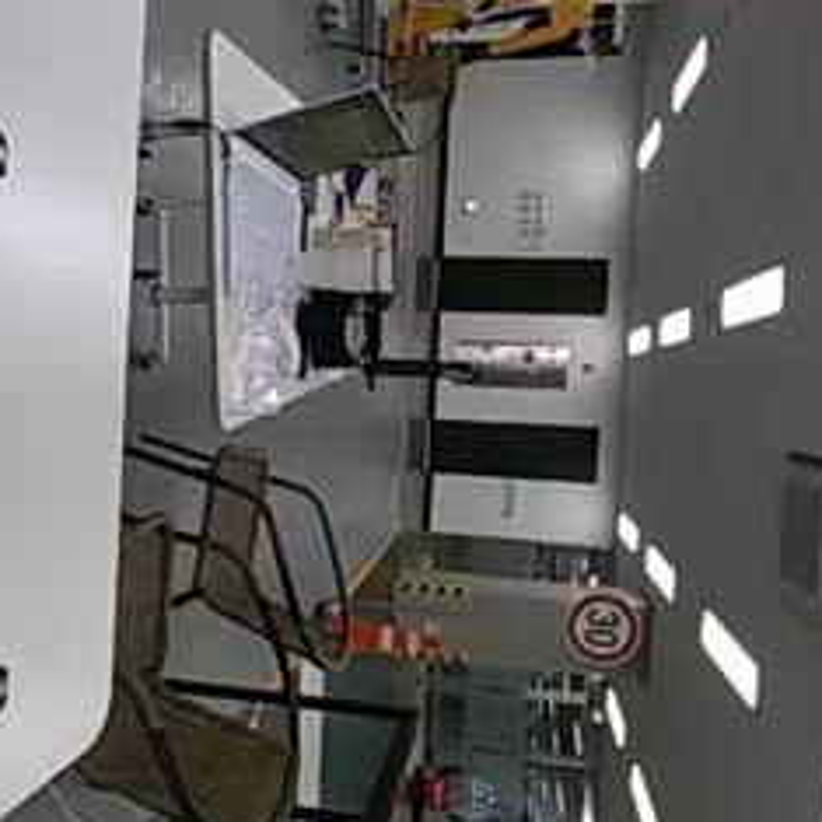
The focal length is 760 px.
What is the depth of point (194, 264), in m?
2.808
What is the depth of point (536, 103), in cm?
1003.5
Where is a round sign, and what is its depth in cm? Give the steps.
Position in the image: (606, 631)
Edge pixels: (568, 629), (641, 629)
Span in pixels = 641 - 568 = 73 px
Physical span ~ 44.4 cm
Distance = focal length * physical span / span in pixels = 760 * 44.4 / 73 = 462.2 cm
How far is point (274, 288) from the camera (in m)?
1.366
